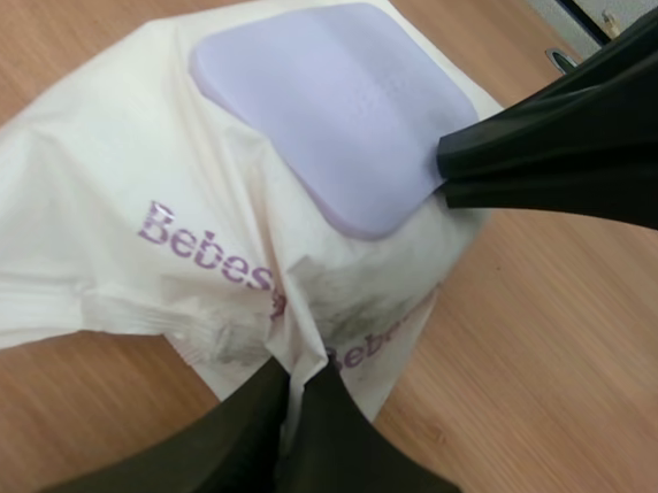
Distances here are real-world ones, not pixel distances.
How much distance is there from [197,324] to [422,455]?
0.352 feet

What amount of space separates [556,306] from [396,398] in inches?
5.61

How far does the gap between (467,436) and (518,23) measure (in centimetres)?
54.2

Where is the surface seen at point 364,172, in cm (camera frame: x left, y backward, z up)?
(-1.0, -12.6, 2.1)

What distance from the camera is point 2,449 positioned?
117 mm

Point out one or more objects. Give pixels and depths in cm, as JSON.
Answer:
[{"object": "pack", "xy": [113, 178], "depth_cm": 11.3}, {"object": "lilac lid", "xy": [321, 109], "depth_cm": 12.9}]

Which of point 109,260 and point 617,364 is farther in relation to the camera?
point 617,364

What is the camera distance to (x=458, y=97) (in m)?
0.161

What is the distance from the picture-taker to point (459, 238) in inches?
5.83

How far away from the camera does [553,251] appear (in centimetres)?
29.9

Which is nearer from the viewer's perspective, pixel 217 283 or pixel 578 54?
pixel 217 283

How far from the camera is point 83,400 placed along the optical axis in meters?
0.130

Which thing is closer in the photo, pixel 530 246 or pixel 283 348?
pixel 283 348

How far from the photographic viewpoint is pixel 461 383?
201 mm

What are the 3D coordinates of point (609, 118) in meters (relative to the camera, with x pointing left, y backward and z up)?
(-0.065, -0.100, 0.030)

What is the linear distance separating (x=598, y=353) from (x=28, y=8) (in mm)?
348

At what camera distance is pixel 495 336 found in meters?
0.227

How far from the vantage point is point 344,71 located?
13.9cm
